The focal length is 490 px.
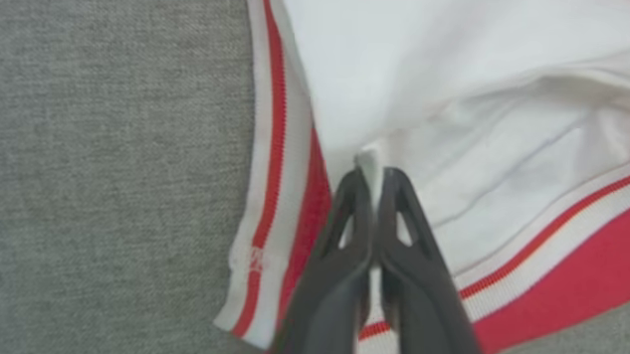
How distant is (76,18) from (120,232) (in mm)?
57

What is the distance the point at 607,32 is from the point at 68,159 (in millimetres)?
167

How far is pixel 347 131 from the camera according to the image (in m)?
0.128

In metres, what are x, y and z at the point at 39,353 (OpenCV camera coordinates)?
(-0.070, 0.045, 0.131)

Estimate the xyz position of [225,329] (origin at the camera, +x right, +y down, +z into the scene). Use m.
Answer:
(-0.025, 0.043, 0.141)

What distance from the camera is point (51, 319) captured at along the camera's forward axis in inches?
5.14

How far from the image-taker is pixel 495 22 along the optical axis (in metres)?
0.141

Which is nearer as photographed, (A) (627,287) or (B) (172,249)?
(B) (172,249)

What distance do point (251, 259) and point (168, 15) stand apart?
2.74 inches

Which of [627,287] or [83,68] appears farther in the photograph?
[627,287]

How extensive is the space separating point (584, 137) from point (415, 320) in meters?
0.120

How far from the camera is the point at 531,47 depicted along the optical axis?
0.143m

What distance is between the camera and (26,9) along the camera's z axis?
12.6 cm

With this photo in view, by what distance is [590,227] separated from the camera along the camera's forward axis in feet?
0.520

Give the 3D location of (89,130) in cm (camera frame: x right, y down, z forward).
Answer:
(-5.8, -1.2, 13.0)

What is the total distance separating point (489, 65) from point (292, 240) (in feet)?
0.251

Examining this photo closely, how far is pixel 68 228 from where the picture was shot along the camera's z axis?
0.130m

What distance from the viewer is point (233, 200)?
13.9 cm

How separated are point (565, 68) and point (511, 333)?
0.282ft

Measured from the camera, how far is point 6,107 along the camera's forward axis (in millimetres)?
126

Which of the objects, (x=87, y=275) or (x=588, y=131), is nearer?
(x=87, y=275)
